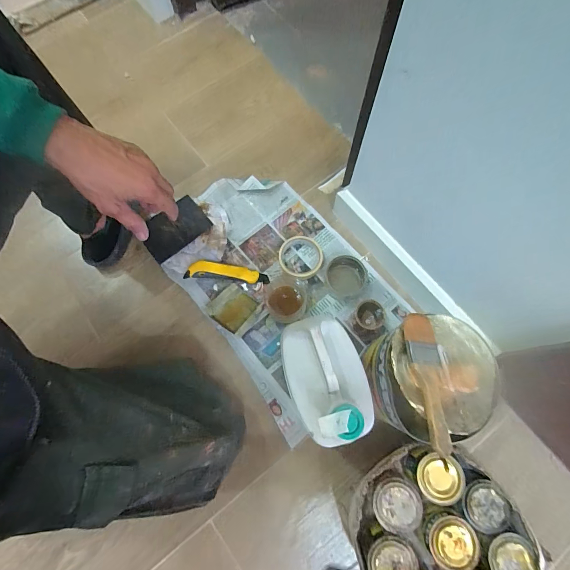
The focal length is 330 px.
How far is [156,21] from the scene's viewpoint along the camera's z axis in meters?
0.89

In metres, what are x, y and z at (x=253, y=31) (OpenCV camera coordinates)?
(-0.083, -0.665, 0.877)

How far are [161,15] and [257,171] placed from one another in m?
0.52

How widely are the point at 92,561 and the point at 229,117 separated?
0.92m

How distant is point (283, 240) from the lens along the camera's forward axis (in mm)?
713

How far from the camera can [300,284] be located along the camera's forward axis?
0.68m

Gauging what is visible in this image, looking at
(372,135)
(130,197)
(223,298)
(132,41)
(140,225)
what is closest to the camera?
(130,197)

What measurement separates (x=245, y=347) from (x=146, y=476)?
10.98 inches

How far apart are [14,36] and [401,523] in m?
0.80

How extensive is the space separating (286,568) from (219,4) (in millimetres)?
1315

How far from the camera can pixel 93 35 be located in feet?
3.02

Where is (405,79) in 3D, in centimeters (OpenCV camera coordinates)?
(17.3, -29.7, 48.2)

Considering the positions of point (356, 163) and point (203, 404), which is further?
point (356, 163)

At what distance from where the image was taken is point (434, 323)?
0.47m

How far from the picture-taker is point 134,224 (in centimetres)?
39.2

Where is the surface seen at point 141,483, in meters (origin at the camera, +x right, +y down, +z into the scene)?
(-0.180, 0.250, 0.421)

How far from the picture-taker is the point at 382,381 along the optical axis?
1.554 ft

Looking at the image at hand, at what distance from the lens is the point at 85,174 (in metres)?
0.33

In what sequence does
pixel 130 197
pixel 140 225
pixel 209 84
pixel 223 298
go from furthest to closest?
1. pixel 209 84
2. pixel 223 298
3. pixel 140 225
4. pixel 130 197

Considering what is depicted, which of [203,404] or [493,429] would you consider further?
[493,429]

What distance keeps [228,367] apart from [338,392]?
0.913ft

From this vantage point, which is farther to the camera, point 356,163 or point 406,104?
point 356,163

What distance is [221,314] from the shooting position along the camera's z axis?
2.198ft
